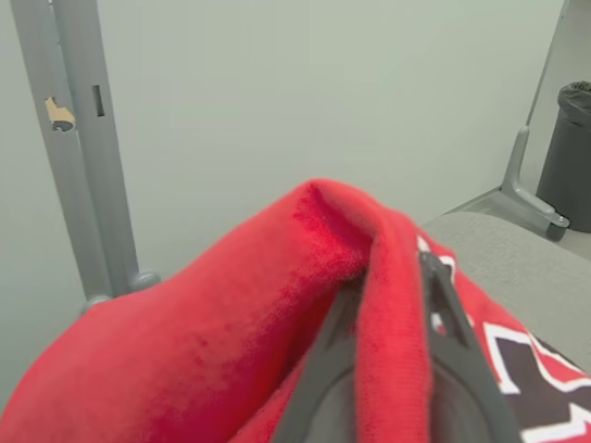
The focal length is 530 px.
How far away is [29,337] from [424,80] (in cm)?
71.7

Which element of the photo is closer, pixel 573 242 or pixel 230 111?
pixel 230 111

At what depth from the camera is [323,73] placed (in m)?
0.780

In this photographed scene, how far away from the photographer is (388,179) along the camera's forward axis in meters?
1.011

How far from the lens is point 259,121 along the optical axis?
0.750m

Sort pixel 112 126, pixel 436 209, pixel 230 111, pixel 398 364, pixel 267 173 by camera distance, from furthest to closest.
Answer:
pixel 436 209, pixel 267 173, pixel 230 111, pixel 112 126, pixel 398 364

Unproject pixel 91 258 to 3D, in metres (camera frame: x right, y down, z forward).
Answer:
(-0.242, 0.046, 0.683)

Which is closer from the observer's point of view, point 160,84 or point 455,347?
point 455,347

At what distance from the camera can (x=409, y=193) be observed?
1078 millimetres

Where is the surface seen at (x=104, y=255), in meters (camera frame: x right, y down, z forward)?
(-0.231, 0.042, 0.697)

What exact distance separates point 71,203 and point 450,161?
768 millimetres

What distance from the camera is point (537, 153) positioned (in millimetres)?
1475

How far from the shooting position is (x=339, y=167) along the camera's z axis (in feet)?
2.961

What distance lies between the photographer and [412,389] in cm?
7.3

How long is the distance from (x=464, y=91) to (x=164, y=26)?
64.0cm

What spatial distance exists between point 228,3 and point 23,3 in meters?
0.216

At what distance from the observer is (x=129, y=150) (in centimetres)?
65.4

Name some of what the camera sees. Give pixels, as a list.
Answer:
- red garment (151, 432)
